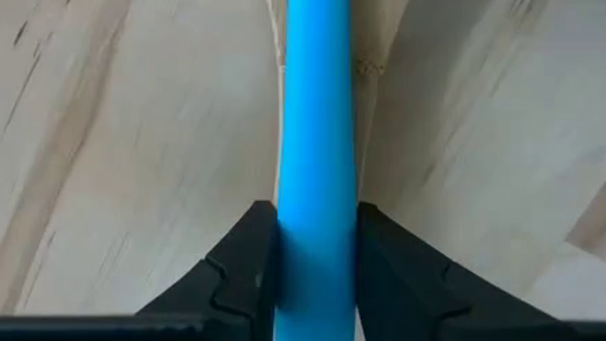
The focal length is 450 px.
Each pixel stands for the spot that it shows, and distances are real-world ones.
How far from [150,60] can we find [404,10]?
62 millimetres

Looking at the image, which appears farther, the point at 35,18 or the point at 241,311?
the point at 35,18

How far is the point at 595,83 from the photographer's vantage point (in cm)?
11.2

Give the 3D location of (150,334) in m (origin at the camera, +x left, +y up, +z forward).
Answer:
(0.012, -0.013, 0.035)

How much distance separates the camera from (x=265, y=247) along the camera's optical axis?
82mm

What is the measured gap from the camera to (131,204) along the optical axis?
0.378ft

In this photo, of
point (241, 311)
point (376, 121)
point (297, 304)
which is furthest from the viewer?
point (376, 121)

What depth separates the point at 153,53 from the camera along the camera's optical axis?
4.18 inches

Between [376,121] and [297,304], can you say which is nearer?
[297,304]

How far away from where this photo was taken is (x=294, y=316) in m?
0.091

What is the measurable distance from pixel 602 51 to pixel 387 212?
0.063 metres

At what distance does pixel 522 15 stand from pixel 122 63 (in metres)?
0.096

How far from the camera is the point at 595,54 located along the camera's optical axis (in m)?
0.110

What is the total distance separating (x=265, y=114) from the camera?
111 millimetres

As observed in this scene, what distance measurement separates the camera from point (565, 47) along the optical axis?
10.9 centimetres

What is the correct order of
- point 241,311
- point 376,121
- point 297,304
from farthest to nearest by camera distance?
point 376,121 → point 297,304 → point 241,311

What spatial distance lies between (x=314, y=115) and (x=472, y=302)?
43mm

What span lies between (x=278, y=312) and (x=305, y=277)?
10mm

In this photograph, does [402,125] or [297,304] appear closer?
[297,304]

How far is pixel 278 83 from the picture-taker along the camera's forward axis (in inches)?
4.29

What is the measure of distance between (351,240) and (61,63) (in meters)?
0.082

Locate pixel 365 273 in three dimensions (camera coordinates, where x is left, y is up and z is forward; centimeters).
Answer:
(-1.2, -2.0, 9.1)

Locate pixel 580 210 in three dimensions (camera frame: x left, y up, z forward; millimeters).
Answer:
(-70, -10, 120)
